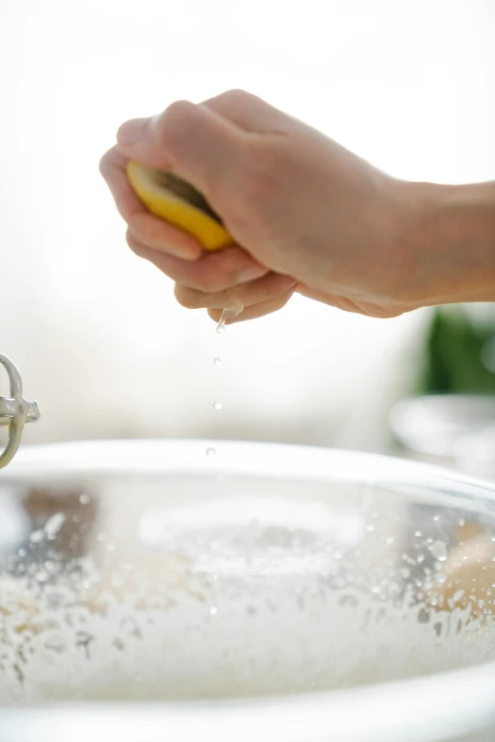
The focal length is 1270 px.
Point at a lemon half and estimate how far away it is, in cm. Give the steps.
Pixel: (178, 205)
Edges: (127, 164), (230, 244)
Apparent span = √((230 − 127)² + (244 − 164)²) = 130 px
True span ≈ 5.6 cm
Depth = focal length × true span / apparent span = 1270 × 5.6 / 130 = 54.7 cm
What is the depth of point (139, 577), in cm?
63.1
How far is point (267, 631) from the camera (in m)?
0.61
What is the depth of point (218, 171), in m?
0.51
